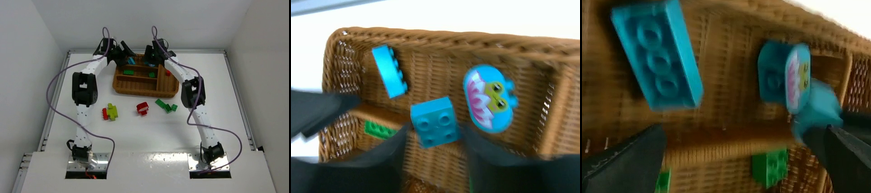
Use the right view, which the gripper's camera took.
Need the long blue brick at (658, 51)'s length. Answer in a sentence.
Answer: It's 2.5in long.
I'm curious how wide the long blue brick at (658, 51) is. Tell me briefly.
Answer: About 1.4in.
